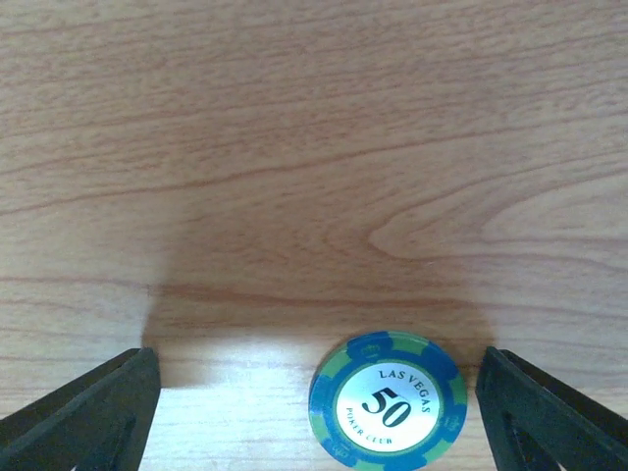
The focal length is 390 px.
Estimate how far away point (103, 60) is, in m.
0.082
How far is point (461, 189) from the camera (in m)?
0.087
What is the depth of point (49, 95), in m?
0.083
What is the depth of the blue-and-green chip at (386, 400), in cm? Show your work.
Actual span ≈ 4.0 cm
Edges: (308, 400), (466, 400)
Apparent span = 466 - 308 = 158 px
Distance from the camera = focal length * actual span / apparent span = 390 * 4.0 / 158 = 9.9 cm
